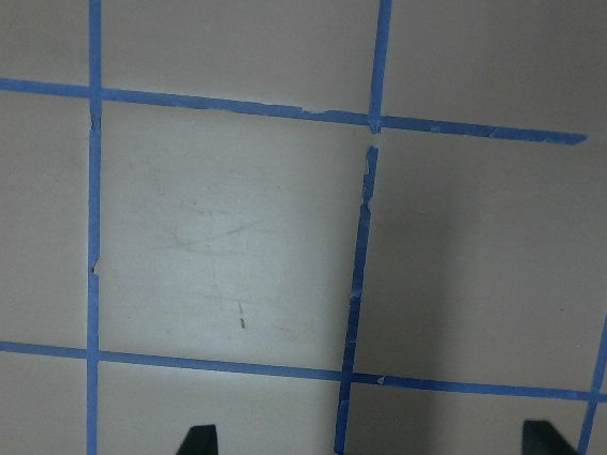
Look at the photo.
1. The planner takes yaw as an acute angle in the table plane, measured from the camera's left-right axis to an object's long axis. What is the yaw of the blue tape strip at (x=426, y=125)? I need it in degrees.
5 deg.
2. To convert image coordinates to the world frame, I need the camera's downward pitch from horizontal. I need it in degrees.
81 deg.
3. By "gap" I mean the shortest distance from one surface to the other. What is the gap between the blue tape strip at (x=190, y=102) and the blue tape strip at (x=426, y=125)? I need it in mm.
13 millimeters.
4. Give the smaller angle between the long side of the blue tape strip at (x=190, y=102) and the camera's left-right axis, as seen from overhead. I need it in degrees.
5 deg.
